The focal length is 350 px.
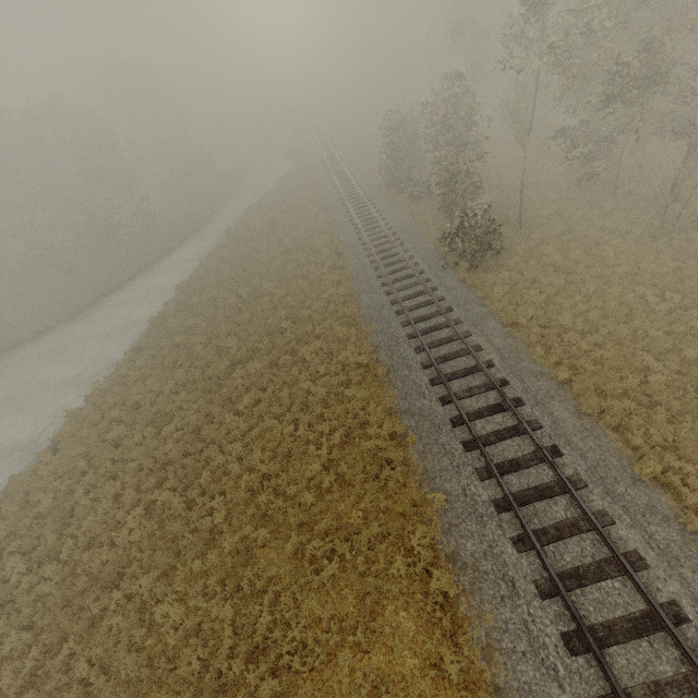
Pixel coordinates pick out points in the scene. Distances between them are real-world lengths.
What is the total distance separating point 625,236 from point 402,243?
1152cm

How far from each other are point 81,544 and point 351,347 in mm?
12690

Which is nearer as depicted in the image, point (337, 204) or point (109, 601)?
point (109, 601)

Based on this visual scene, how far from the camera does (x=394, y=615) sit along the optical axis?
29.3 feet

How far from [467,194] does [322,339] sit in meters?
13.2

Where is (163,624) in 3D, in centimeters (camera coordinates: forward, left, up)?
(1015, 541, -801)

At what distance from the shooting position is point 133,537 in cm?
1220

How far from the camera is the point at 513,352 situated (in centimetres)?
1362

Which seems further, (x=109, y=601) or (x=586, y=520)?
(x=109, y=601)

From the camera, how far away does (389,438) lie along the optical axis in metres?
12.7

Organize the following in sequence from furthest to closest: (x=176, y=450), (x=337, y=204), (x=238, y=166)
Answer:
(x=238, y=166) > (x=337, y=204) > (x=176, y=450)

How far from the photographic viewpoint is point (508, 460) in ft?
34.0

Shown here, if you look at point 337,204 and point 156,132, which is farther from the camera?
point 156,132

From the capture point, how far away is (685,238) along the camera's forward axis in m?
16.3

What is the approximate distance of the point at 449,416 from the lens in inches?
476

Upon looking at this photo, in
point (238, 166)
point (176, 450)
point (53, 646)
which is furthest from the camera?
point (238, 166)

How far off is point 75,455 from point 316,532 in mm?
13180

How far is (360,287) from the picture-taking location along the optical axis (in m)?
20.3

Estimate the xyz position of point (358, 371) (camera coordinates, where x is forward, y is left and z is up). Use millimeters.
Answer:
(15492, -412, -992)

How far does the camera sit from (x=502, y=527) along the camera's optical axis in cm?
917
